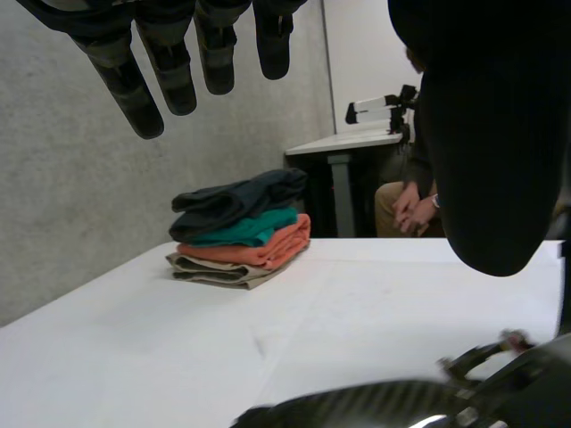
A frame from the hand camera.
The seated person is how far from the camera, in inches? 51.8 inches.
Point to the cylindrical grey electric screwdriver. I can't find the cylindrical grey electric screwdriver in this picture.
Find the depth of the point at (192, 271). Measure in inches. 26.5 inches.
